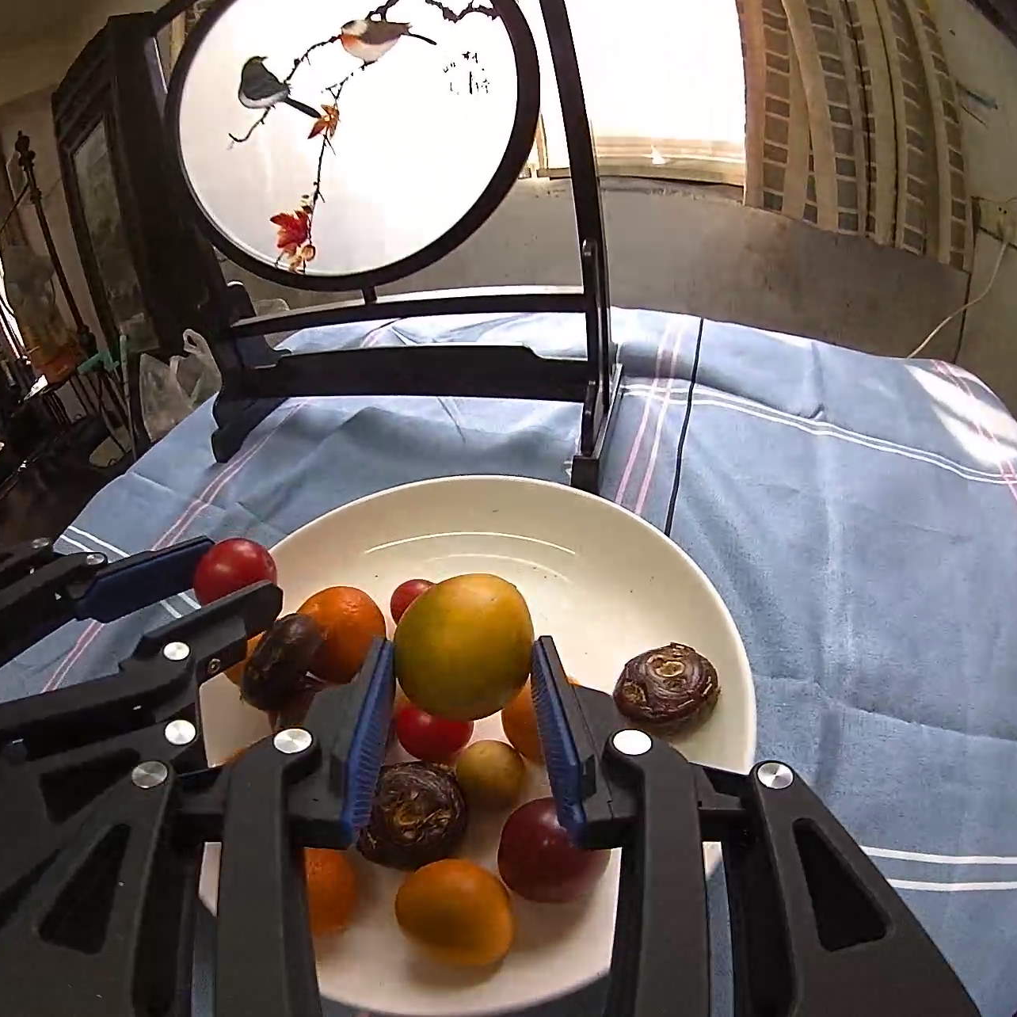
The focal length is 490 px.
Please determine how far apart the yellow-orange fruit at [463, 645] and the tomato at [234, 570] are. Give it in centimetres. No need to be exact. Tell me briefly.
Around 8 centimeters, point to point.

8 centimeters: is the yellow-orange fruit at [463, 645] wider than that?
Nope

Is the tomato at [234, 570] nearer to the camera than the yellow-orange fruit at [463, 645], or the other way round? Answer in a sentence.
The yellow-orange fruit is closer.

